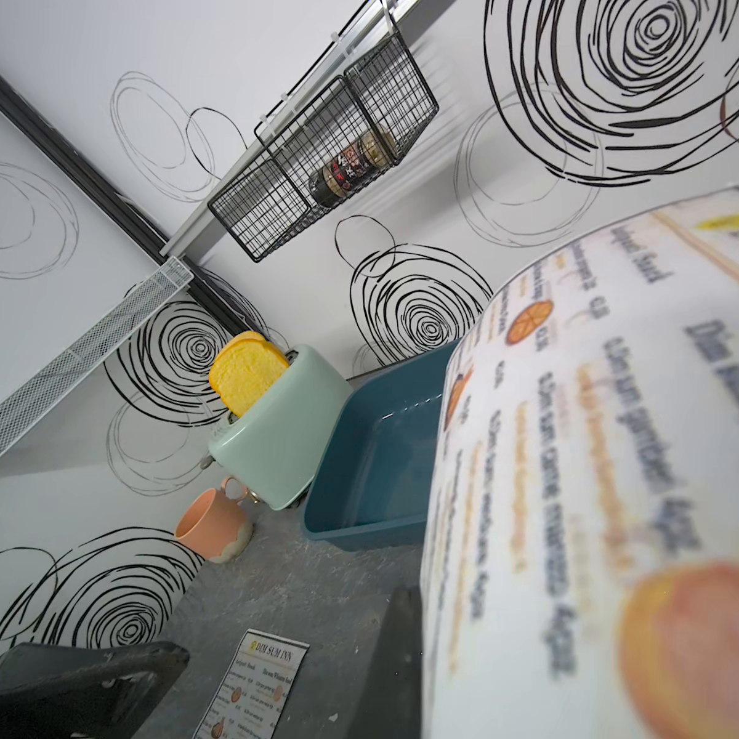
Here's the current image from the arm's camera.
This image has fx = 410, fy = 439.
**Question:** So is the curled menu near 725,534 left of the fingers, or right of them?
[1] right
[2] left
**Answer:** [1]

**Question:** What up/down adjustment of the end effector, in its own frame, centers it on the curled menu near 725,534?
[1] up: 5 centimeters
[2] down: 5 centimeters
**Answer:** [1]

